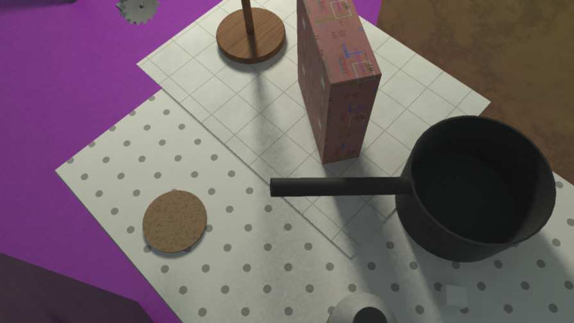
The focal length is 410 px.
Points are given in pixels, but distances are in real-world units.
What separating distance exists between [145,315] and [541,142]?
3.808 feet

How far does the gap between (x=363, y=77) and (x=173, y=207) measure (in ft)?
1.065

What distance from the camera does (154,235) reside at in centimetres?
57.1

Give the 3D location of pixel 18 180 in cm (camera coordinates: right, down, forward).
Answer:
(-91.6, 6.4, 140.9)

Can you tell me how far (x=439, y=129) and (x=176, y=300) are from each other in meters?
0.409

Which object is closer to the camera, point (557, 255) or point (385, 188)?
point (385, 188)

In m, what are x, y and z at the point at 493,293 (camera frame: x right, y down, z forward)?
(0.263, 0.169, 0.527)

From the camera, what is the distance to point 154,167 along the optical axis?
0.621m

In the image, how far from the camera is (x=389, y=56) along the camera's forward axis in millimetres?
694

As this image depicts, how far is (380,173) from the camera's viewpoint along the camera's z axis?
602mm

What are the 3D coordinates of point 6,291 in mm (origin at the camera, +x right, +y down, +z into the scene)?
(-395, 182, 581)

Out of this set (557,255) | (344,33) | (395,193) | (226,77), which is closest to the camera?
(344,33)

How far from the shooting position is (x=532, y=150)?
51.3 cm

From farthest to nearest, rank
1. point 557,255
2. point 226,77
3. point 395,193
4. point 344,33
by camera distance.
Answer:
point 226,77
point 557,255
point 395,193
point 344,33

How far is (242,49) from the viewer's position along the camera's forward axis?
2.275 ft

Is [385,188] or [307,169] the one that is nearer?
[385,188]

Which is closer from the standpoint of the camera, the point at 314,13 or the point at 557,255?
the point at 314,13

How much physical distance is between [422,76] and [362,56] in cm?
26.8

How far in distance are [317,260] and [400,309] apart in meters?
0.120

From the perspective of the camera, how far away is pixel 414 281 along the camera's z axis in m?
0.537

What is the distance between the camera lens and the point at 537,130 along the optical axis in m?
1.038

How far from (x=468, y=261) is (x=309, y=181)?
0.796ft

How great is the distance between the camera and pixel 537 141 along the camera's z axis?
3.486 feet
